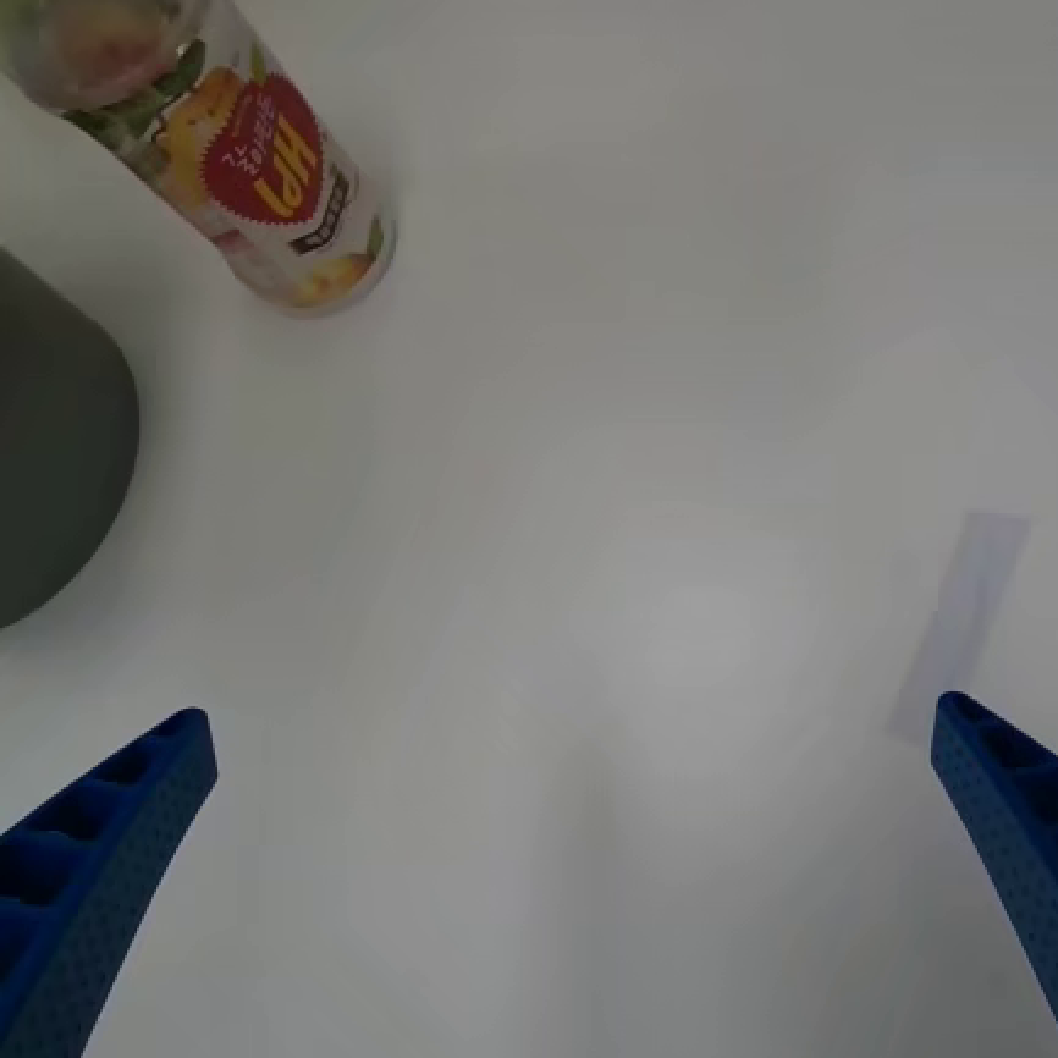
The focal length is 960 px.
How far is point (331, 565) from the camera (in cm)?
36.8
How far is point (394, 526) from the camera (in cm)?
36.7
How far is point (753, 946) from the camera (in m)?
0.302
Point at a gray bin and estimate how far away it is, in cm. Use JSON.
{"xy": [54, 458], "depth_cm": 35.2}
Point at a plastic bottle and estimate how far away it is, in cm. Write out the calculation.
Pixel: (211, 113)
Edges: (78, 128), (238, 12)
Size in pixels = sqrt((238 - 78)^2 + (128 - 12)^2) = 198 px
True size: about 6.0 cm
Depth = focal length * true size / size in pixels = 960 * 6.0 / 198 = 29.1 cm
